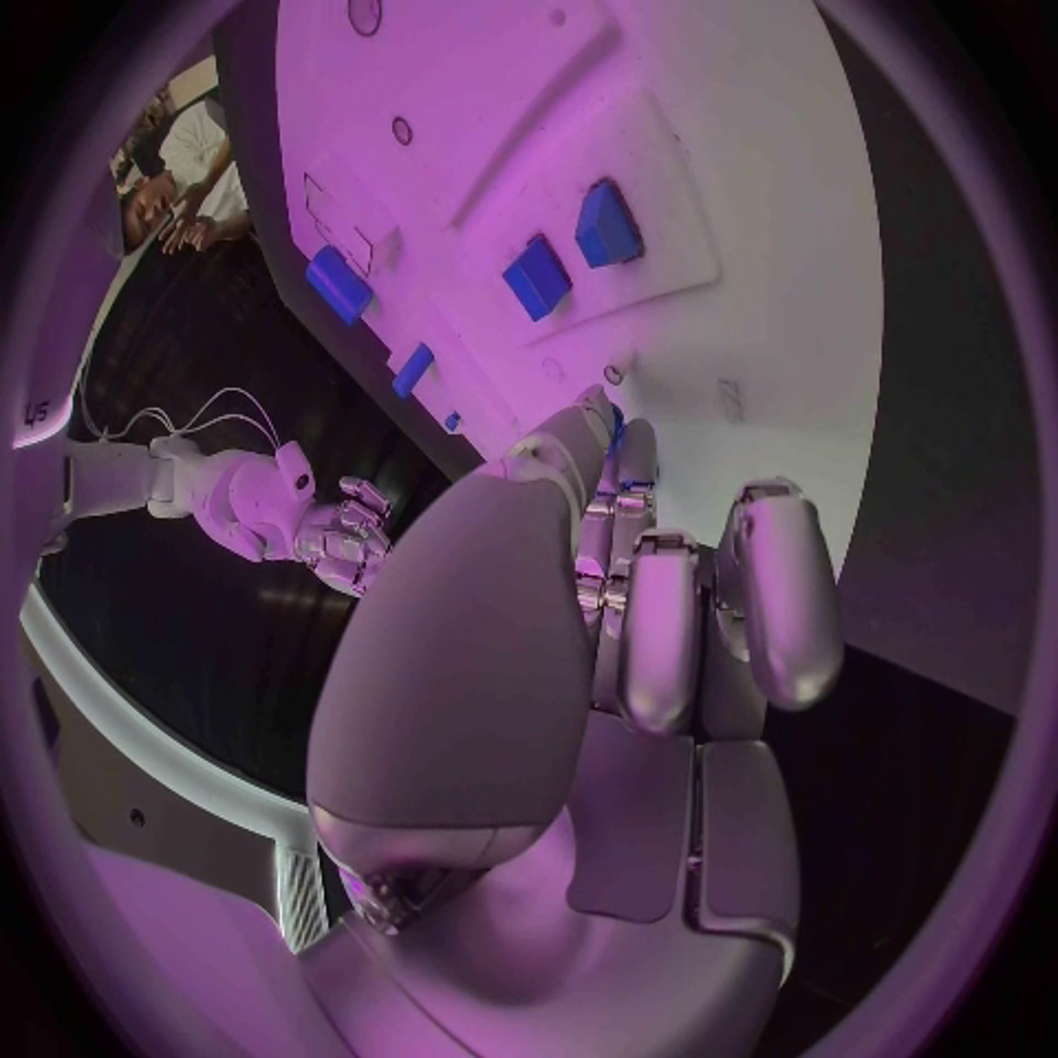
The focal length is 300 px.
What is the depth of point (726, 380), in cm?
10.4
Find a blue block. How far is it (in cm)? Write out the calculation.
Location: (538, 276)
Edge pixels: (522, 254), (557, 305)
Apparent size = √((557 − 522)² + (305 − 254)²) = 62 px
Actual size ≈ 2.1 cm
Distance from the camera = focal length × actual size ÷ apparent size = 300 × 2.1 ÷ 62 = 10.2 cm
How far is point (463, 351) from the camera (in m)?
0.209
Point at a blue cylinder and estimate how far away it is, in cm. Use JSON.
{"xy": [406, 380], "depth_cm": 21.4}
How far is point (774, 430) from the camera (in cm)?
10.4
